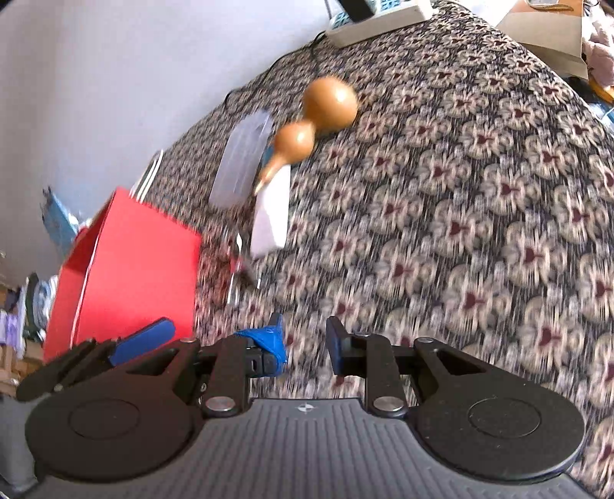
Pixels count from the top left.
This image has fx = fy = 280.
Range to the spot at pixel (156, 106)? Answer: About 56.0 centimeters
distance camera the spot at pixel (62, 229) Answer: About 73.4 centimeters
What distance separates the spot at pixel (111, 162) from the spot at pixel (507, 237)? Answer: About 89.1 centimeters
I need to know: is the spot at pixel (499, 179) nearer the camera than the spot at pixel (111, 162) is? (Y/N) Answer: Y
